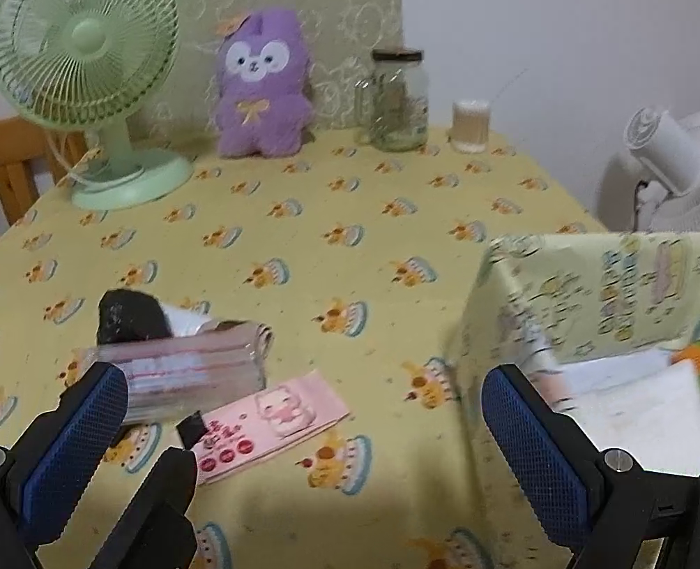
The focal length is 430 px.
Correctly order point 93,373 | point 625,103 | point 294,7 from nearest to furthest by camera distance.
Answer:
point 93,373 → point 294,7 → point 625,103

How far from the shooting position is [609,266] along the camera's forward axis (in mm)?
202

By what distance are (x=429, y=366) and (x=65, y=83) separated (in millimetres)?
417

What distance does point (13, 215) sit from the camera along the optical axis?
658mm

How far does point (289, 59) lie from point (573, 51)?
50.2cm

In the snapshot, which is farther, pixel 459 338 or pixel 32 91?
pixel 32 91

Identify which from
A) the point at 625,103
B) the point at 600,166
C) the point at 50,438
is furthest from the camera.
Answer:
the point at 600,166

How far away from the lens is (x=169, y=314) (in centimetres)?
27.4

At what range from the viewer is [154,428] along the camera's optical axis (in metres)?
0.223

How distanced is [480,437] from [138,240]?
14.20 inches

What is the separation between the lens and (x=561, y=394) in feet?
0.400

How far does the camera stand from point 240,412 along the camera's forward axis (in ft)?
0.737

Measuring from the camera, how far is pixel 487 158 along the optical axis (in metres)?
0.561

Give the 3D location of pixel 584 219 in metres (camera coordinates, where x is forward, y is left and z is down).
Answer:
(0.418, -0.259, -0.064)

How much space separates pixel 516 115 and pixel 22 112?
0.735 metres

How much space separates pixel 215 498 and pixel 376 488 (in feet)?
0.264

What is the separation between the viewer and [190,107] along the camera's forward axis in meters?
0.622

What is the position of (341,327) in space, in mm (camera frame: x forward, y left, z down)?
(297, 6, 29)

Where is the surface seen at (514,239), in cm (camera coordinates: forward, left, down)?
(19.4, -7.9, -2.0)

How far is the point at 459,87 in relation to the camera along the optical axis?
2.104ft

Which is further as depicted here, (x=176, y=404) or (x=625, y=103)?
(x=625, y=103)

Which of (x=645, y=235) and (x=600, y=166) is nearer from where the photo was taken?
(x=645, y=235)

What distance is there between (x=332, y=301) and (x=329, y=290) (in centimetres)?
1.4
